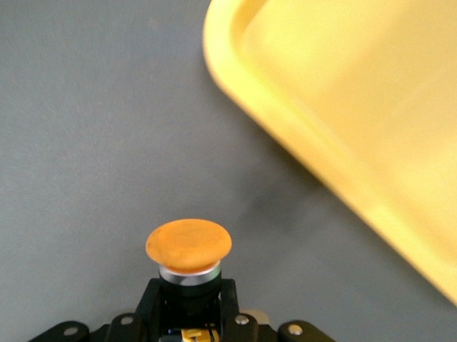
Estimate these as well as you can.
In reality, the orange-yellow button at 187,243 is 4 cm wide.
